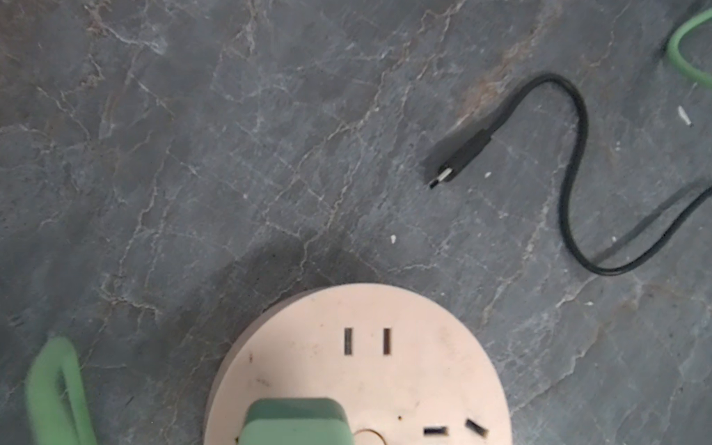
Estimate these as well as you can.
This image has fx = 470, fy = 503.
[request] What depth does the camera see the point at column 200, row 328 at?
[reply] 15.6 cm
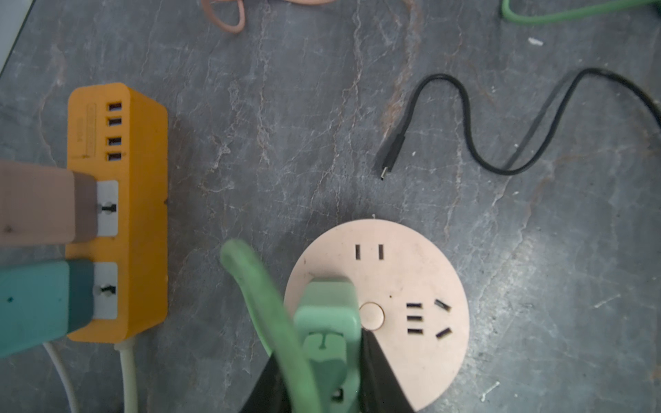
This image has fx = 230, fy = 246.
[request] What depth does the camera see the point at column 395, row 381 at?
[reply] 6.4 cm
